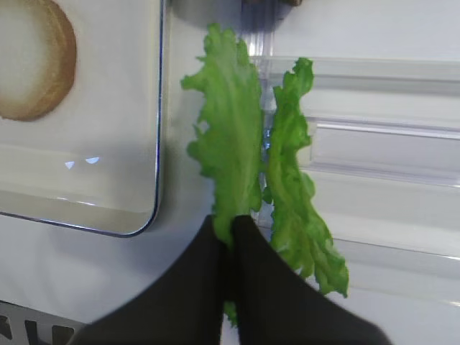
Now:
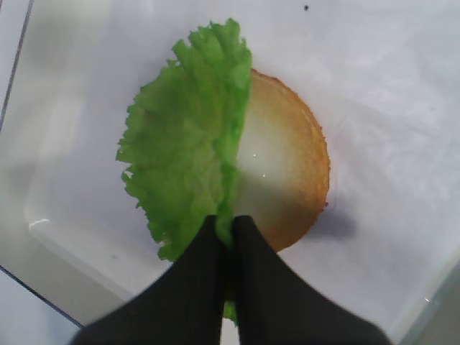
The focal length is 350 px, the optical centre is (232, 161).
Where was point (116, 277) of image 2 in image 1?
out of view
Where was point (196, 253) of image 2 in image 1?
on the gripper
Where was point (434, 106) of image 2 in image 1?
out of view
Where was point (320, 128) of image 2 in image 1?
[58, 4]
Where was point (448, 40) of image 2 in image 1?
out of view
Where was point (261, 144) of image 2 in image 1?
[21, 24]
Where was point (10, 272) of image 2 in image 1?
out of view
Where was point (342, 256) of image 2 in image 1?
[105, 82]
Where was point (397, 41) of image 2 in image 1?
out of view
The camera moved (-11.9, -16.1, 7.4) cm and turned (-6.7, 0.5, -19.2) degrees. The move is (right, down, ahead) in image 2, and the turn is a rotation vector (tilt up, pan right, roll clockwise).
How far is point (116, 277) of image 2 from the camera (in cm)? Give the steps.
In image 1: out of view, so can't triangulate
Depth ≈ 21.8 cm
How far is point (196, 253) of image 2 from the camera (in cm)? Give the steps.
In image 1: it moves with the camera, so can't triangulate
Depth ≈ 9.0 cm
